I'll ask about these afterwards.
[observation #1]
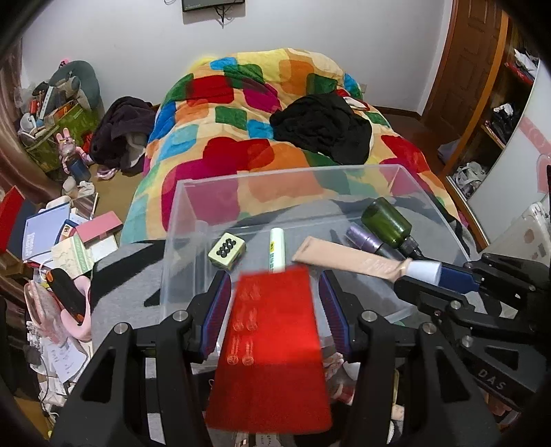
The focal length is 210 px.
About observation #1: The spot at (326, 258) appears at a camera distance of 191 mm.
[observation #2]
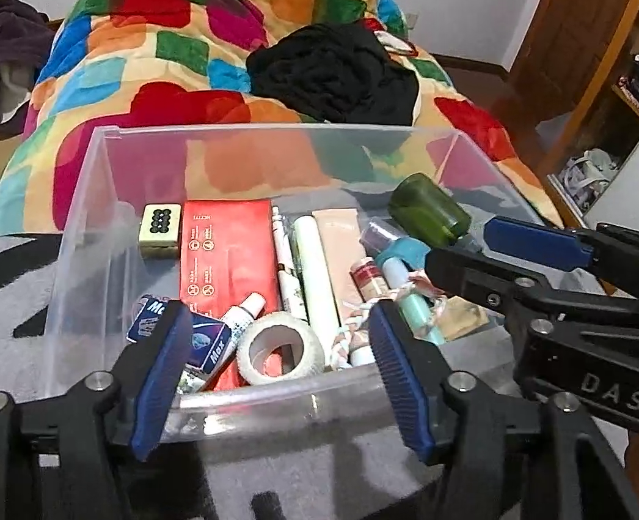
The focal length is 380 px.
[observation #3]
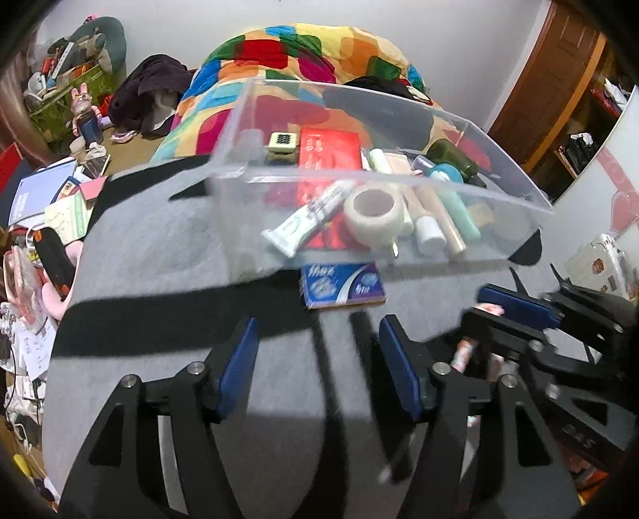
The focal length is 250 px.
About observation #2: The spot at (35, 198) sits 303 mm from the camera.
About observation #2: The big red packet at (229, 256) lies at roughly 209 mm from the camera.
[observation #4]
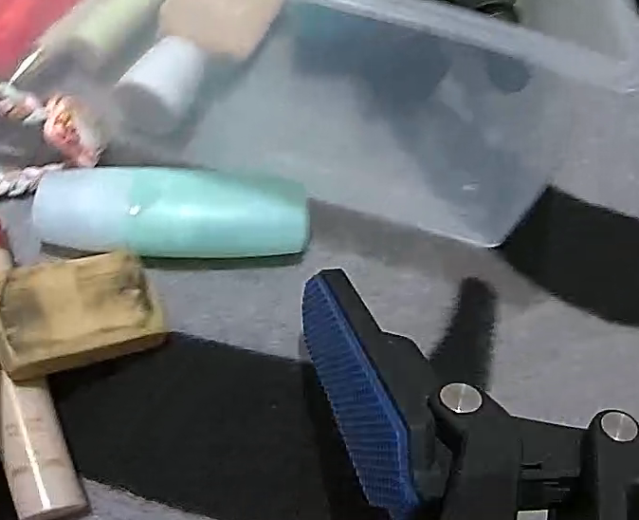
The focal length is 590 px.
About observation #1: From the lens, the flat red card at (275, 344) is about 91 mm away.
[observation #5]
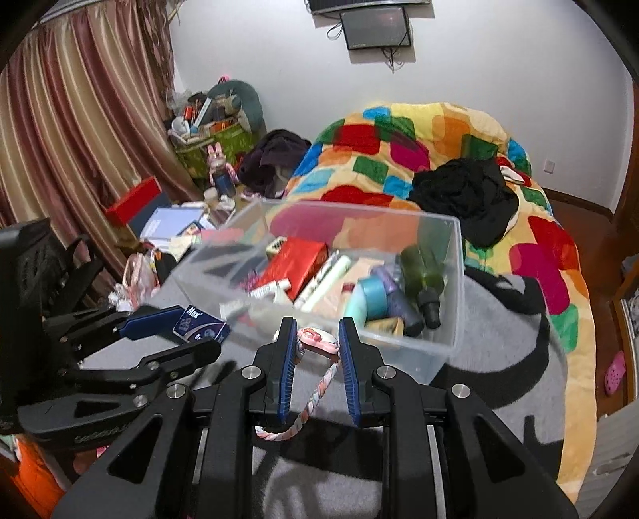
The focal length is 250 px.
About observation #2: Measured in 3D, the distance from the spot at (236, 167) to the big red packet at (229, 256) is 59 mm.
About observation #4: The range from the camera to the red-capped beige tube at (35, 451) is 108 mm.
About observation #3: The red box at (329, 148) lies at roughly 198 mm from the camera.
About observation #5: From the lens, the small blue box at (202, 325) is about 161 mm away.
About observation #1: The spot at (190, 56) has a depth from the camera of 1065 mm.
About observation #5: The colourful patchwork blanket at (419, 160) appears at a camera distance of 689 mm.
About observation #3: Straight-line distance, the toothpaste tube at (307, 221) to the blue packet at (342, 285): 46 mm.
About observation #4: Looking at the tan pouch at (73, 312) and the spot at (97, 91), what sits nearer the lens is the tan pouch at (73, 312).
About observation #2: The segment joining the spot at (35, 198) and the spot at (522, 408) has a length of 420 mm.
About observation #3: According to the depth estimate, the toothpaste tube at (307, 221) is 114 mm from the camera.
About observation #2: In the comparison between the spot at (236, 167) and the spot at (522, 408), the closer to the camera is the spot at (522, 408).
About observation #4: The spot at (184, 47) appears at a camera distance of 120 mm.
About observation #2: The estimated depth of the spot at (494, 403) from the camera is 69 mm.
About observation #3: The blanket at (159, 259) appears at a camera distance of 133 mm.
